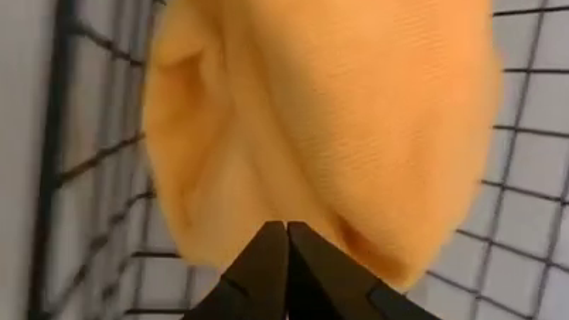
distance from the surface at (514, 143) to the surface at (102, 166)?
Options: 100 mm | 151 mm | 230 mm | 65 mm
230 mm
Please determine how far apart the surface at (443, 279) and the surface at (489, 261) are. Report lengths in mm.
34 mm
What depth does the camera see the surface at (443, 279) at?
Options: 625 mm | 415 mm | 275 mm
275 mm
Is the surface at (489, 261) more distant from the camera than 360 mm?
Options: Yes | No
No
